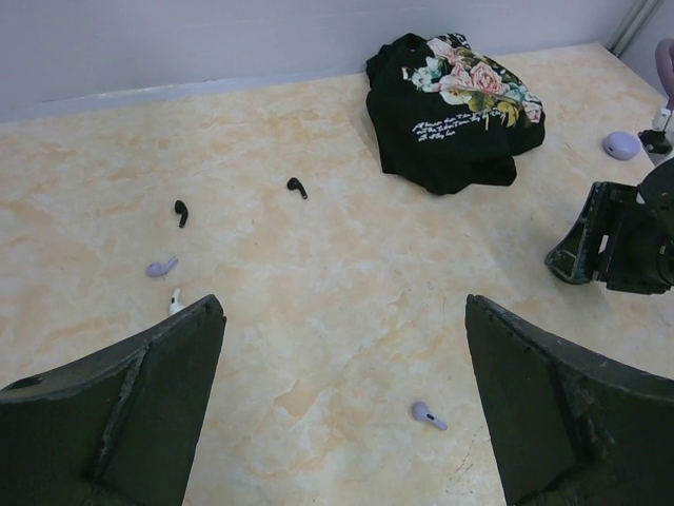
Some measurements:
### Along the gripper's pointing direction, would the lavender earbud seen at column 161, row 268 lie beyond a 9 centimetres advance?
1: No 2: Yes
2: Yes

### Gripper needs to go left or right to reach the lavender earbud seen at column 161, row 268?
1: left 2: right
1: left

